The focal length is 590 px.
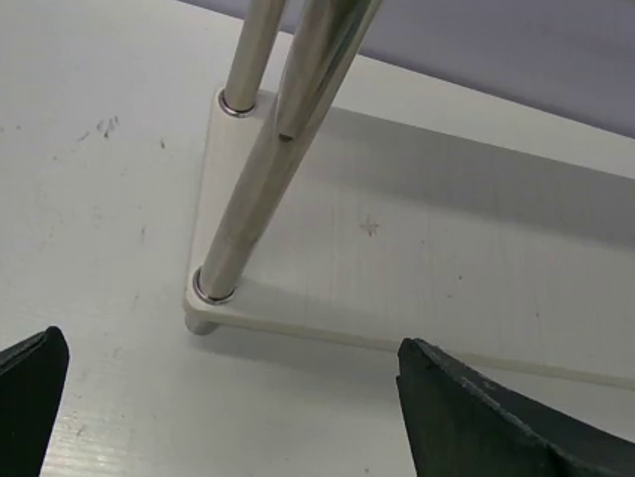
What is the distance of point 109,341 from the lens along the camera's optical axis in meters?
0.404

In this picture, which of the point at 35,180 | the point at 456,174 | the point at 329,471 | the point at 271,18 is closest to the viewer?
the point at 271,18

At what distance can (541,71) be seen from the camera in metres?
0.627

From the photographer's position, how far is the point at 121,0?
55.7 centimetres

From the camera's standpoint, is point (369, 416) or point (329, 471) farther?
point (369, 416)

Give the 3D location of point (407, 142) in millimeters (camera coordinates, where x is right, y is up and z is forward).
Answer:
(73, 78, 501)

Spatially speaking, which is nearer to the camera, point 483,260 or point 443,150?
point 483,260

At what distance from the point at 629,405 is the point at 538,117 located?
30.7cm

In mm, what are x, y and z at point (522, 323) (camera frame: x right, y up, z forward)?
(152, -64, 453)

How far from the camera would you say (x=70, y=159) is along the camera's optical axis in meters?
0.462

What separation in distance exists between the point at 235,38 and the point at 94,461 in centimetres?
41.2

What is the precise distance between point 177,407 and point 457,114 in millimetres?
412

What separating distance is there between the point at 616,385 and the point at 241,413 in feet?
0.959

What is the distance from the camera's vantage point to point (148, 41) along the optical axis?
1.788 ft

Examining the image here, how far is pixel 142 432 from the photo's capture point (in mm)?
383

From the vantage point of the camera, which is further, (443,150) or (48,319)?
(443,150)

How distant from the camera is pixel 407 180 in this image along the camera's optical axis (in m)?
0.482

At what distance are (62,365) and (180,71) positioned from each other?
445mm

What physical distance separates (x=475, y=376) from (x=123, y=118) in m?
0.447

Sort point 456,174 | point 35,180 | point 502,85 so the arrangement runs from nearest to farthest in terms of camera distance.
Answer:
point 35,180 < point 456,174 < point 502,85

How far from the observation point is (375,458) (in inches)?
16.95

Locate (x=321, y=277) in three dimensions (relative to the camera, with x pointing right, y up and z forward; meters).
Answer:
(0.003, -0.027, 0.412)

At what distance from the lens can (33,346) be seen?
124 millimetres
